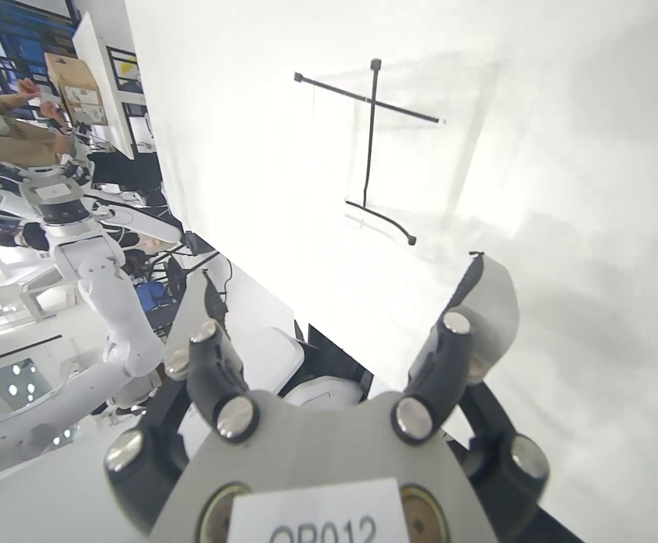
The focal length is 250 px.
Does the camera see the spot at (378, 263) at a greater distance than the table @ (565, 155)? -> Yes.
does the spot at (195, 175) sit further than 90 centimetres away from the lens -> No.
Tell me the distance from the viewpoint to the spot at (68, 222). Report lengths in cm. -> 43.0 centimetres.
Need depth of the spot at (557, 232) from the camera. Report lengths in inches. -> 4.9 inches.
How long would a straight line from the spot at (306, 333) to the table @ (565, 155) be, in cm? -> 93.1 centimetres.
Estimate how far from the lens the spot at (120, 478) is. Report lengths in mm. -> 59 millimetres.
